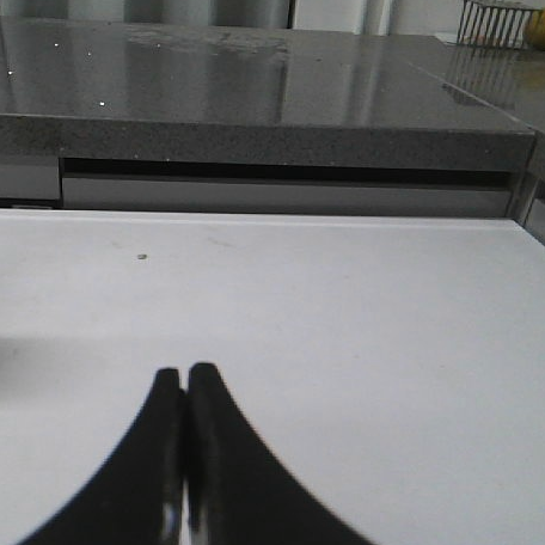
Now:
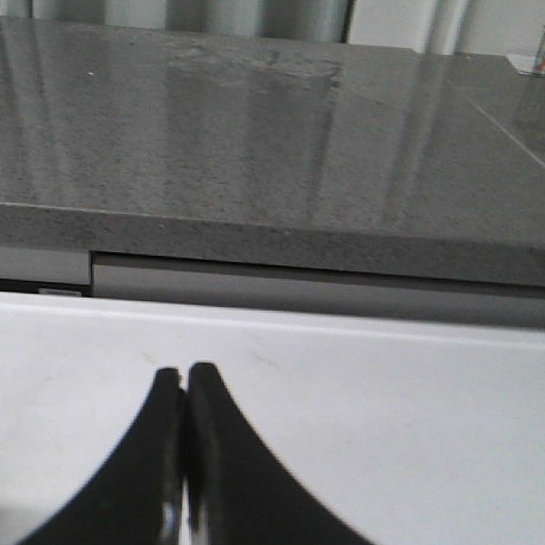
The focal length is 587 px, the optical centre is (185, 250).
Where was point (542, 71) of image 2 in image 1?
[465, 42]
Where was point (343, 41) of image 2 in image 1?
[288, 28]
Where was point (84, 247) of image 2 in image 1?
[53, 155]
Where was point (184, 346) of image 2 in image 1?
[149, 237]
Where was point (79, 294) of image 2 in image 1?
[50, 208]
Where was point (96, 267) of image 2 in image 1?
[65, 180]
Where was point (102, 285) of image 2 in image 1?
[70, 198]
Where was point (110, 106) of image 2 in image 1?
[74, 62]
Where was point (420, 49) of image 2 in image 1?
[357, 32]
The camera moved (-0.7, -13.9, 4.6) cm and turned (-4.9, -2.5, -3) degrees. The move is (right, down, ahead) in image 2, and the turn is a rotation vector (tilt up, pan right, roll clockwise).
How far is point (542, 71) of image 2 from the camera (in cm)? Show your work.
Same point in image 1: (465, 42)
Lens distortion: small
Corrected for the turn = (465, 42) rotated by (4.9, 2.5, 3) degrees = (520, -5)
Parallax in y = -5 − 71 = -76 px
Pixels from centre = -5 − 250 = -255 px
Depth = (focal length × move down − pixels from centre × move ahead) / parallax = (587 × (-13.9) − (-255) × 4.6) / (-76) = (-8159.3 − (-1173)) / (-76) = -6986.3 / (-76) = 91.9 cm
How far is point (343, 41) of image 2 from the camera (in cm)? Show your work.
Same point in image 1: (288, 28)
Lens distortion: small
Corrected for the turn = (288, 28) rotated by (4.9, 2.5, 3) degrees = (332, -27)
Parallax in y = -27 − 41 = -68 px
Pixels from centre = -27 − 250 = -277 px
Depth = (focal length × move down − pixels from centre × move ahead) / parallax = (587 × (-13.9) − (-277) × 4.6) / (-68) = (-8159.3 − (-1274.2)) / (-68) = -6885.1 / (-68) = 101.3 cm
